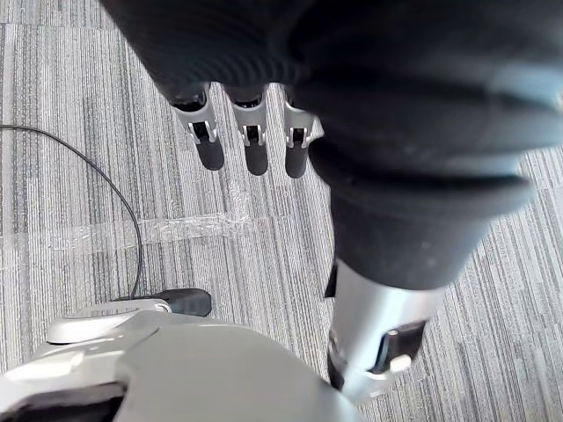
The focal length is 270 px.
From the camera, how far is the spot at pixel (x=129, y=95)? Use a full sentence. The camera's distance to the spot at pixel (x=129, y=95) comes out to 23.0 inches.
From the camera, how far is the spot at pixel (x=94, y=178)? Use a full sentence. The camera's distance to the spot at pixel (x=94, y=178) comes out to 20.8 inches.
From the camera, how far is the spot at pixel (x=168, y=287)? Use a full sentence. The camera's distance to the spot at pixel (x=168, y=287) comes out to 21.1 inches.
From the camera, how far is the spot at pixel (x=541, y=220)? Use a full sentence. The camera's distance to the spot at pixel (x=541, y=220) comes out to 40.9 inches.
From the camera, how far is the spot at pixel (x=430, y=373)? Use a full sentence. The camera's distance to the spot at pixel (x=430, y=373) comes out to 27.8 inches.
From the camera, how far is the spot at pixel (x=214, y=282)? Use a full sentence. The camera's distance to the spot at pixel (x=214, y=282) comes out to 22.2 inches.
I want to know how far the spot at pixel (x=430, y=373) is from the spot at pixel (x=94, y=178). Use a full sentence. The distance of the spot at pixel (x=430, y=373) from the spot at pixel (x=94, y=178) is about 36.2 inches.
Report the depth value at the spot at pixel (x=3, y=304). Use a full sentence. The range from the camera to the spot at pixel (x=3, y=304) is 17.8 inches.
